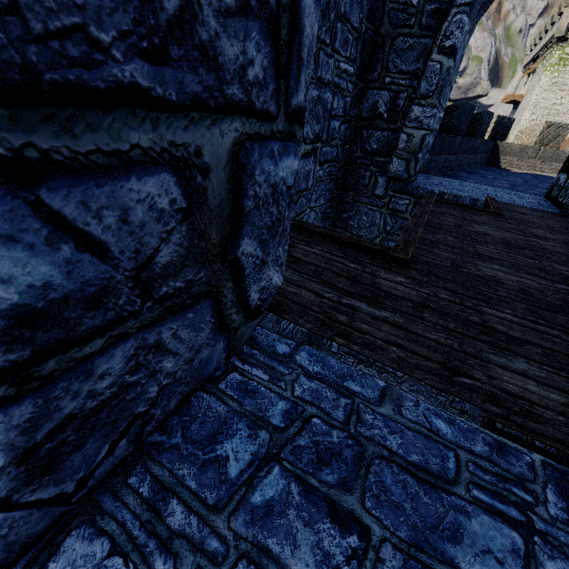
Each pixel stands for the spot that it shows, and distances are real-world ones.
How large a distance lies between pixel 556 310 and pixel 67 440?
2.98 metres

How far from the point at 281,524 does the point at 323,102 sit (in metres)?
5.47

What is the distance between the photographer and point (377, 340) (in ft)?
5.27

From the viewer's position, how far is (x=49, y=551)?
0.74 metres

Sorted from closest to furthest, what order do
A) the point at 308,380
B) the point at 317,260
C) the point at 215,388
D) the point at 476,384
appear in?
the point at 215,388 < the point at 308,380 < the point at 476,384 < the point at 317,260

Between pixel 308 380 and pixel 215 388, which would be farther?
pixel 308 380

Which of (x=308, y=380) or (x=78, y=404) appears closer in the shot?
(x=78, y=404)

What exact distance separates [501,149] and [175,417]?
17137 millimetres

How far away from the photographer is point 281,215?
1.29m

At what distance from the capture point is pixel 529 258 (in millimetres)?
3061

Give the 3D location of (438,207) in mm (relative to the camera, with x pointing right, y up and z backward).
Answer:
(2484, 1239, -4582)

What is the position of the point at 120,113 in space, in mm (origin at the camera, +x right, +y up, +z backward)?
(-318, 331, -551)

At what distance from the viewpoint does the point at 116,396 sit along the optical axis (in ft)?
2.61

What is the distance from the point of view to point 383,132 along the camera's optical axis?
20.1 ft

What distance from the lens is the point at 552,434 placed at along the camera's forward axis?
4.01 ft

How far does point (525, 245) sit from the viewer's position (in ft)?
11.3

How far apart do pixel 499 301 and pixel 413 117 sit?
4.88 m

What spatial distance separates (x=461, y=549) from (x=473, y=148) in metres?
12.7

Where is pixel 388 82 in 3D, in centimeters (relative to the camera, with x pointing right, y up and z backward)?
(209, 408, -573)

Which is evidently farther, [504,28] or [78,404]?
[504,28]

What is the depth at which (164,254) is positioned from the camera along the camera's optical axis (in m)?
0.77

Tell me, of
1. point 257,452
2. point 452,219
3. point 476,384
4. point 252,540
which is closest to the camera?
point 252,540

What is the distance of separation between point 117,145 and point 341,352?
363 inches
